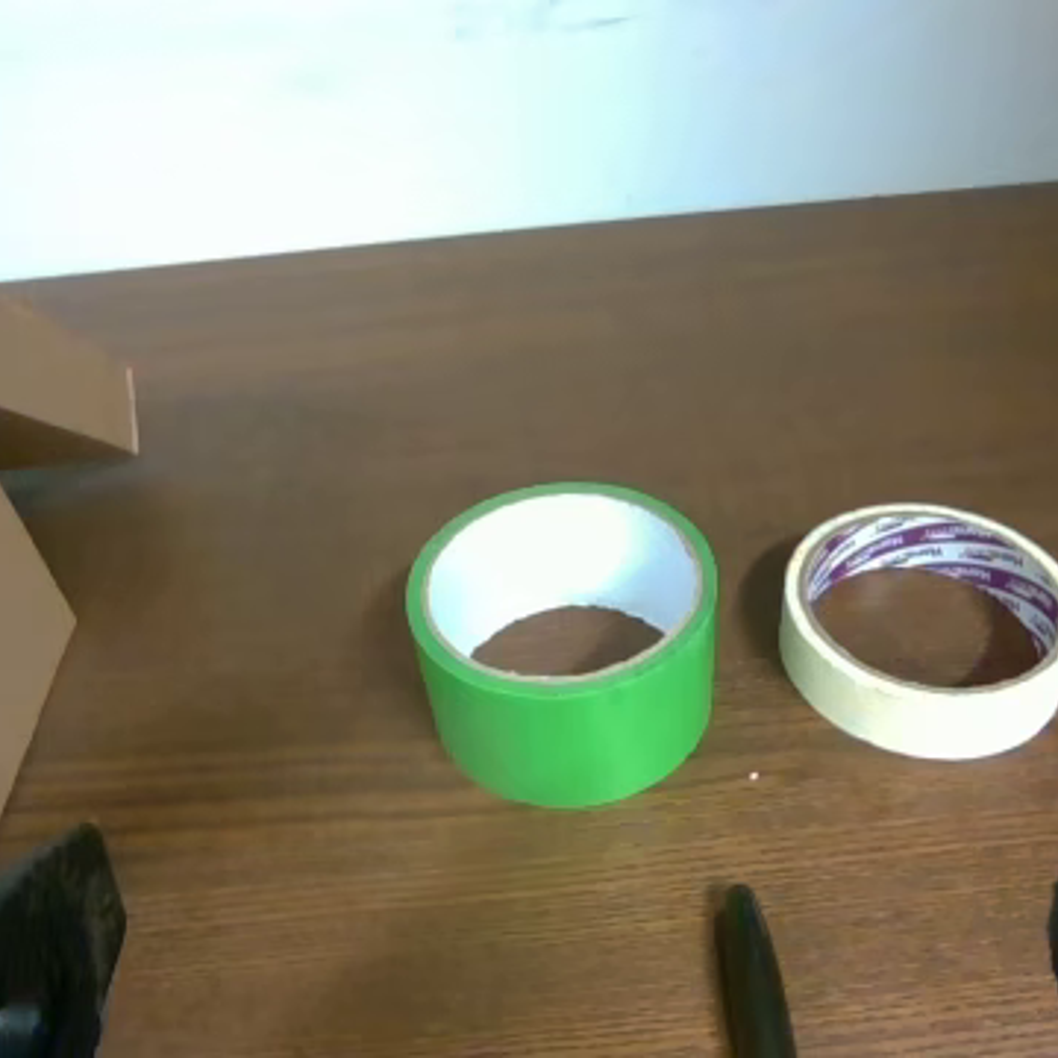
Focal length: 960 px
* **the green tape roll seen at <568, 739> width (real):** 81 millimetres
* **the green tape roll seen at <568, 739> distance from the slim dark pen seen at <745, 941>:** 67 millimetres
